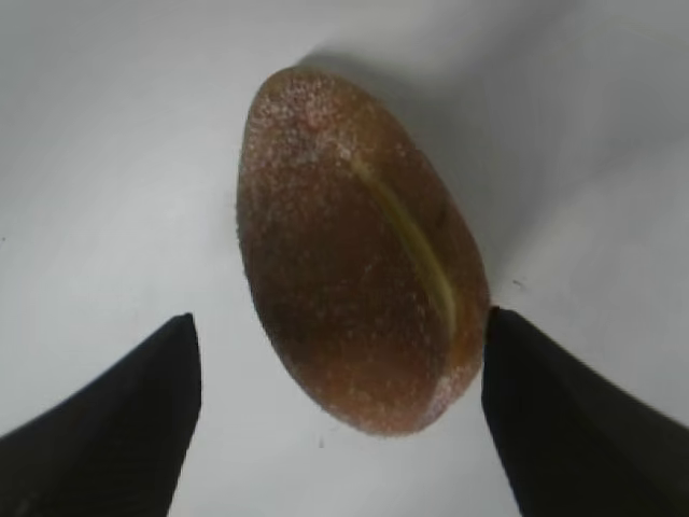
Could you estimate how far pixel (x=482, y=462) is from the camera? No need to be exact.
9 in.
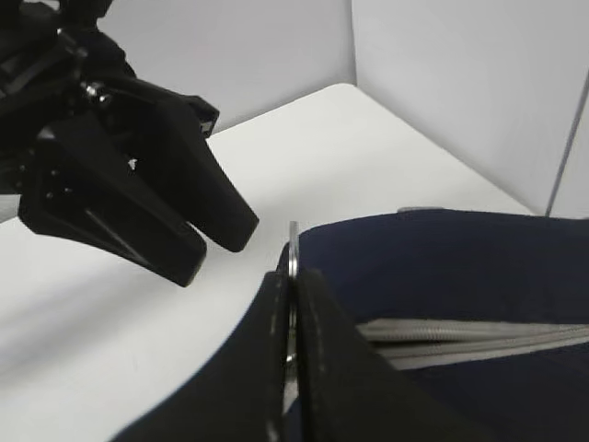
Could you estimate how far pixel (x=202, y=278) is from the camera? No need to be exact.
20 in.
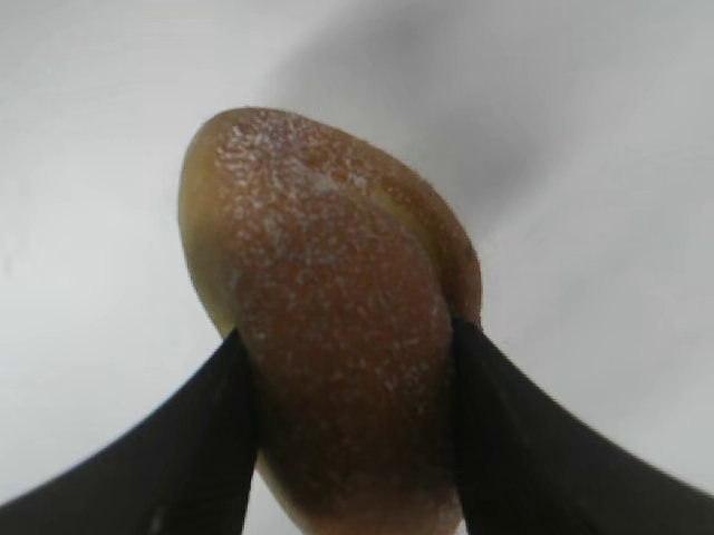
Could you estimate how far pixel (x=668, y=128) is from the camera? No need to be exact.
10 in.
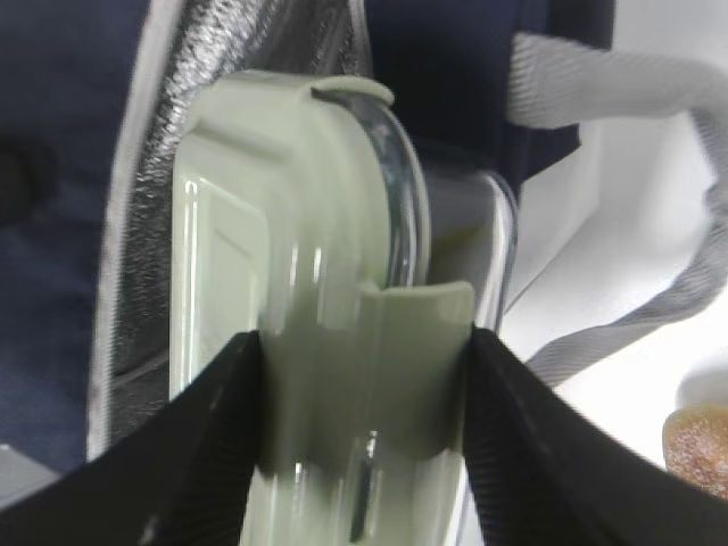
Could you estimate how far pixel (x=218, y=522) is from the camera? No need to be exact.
3 in.
